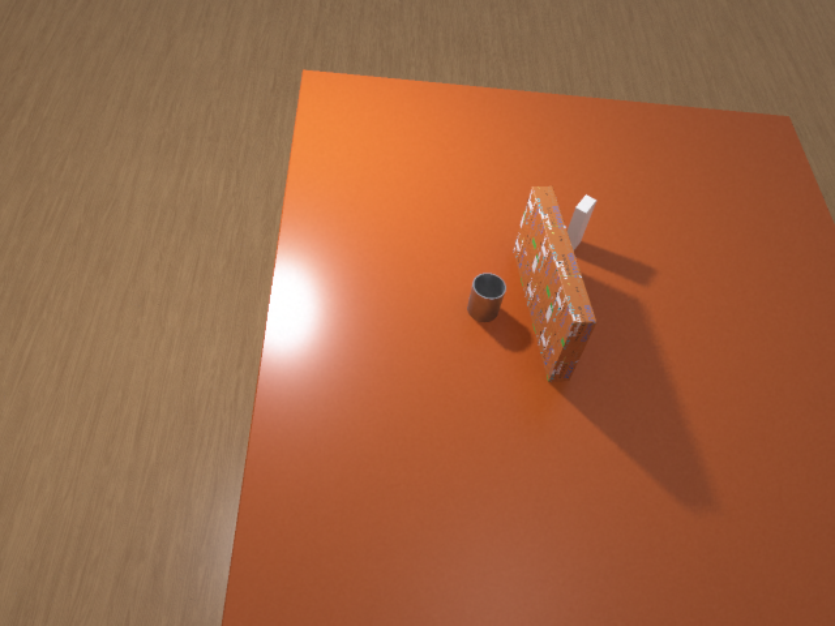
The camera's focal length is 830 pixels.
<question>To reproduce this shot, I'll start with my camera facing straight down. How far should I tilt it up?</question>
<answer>38°</answer>
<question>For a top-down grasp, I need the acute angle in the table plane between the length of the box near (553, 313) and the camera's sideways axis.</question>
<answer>82°</answer>
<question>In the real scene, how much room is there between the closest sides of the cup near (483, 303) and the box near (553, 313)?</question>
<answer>4 cm</answer>
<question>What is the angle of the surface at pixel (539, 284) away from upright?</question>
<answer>0°</answer>
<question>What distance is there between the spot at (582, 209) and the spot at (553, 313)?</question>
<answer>20 cm</answer>
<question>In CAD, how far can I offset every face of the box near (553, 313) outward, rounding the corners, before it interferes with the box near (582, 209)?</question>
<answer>4 cm</answer>
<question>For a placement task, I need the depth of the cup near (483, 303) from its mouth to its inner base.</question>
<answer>5 cm</answer>
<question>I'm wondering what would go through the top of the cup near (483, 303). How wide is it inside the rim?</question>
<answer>4 cm</answer>
